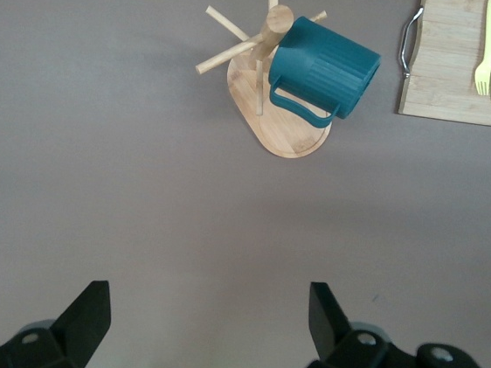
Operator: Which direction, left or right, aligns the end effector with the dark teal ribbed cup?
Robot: Right.
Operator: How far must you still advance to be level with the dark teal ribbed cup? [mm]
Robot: ~188 mm.
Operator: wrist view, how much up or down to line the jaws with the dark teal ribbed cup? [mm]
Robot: Up by 150 mm.
